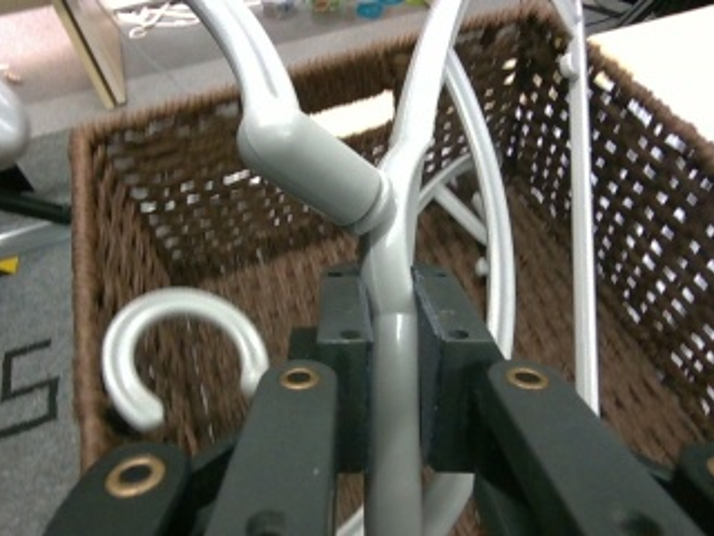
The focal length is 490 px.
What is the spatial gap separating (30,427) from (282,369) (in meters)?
1.086

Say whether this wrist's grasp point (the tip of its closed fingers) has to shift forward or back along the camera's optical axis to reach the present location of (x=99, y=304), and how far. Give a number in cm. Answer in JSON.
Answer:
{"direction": "forward", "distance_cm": 7.1}

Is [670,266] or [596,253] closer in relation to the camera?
[670,266]

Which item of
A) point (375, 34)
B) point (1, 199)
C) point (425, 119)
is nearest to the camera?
point (425, 119)

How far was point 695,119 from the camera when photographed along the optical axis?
404mm

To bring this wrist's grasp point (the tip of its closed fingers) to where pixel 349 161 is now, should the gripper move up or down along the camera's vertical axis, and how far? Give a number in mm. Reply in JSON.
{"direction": "up", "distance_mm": 27}

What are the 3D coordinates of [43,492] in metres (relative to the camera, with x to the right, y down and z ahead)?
(-0.561, 0.401, 0.841)

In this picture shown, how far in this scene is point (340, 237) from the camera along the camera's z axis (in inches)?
13.01

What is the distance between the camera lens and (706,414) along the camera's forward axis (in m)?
0.245

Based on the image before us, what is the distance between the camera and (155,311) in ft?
0.621

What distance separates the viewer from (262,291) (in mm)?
307

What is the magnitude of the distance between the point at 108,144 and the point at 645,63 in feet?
1.599

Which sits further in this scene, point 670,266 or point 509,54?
point 509,54

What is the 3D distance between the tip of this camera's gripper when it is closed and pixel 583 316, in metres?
0.149

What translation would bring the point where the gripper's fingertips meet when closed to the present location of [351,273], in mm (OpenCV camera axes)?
(-8, -6, 0)

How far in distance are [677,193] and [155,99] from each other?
1.766 meters

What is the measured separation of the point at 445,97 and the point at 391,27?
1759mm

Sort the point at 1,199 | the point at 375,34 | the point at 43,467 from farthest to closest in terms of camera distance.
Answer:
the point at 375,34, the point at 1,199, the point at 43,467

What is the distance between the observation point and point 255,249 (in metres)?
0.326

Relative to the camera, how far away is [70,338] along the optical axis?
1.031m

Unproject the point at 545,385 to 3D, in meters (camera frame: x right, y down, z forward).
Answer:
(0.027, 0.017, 0.071)

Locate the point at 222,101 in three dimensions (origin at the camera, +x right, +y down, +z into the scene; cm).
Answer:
(-6.9, -8.5, 24.6)

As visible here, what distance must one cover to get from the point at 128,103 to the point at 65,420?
3.806 ft

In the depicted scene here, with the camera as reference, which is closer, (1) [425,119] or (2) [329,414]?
(2) [329,414]

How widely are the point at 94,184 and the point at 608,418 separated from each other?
28.3cm

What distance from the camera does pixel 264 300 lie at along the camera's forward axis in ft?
0.995

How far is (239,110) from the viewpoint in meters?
0.254
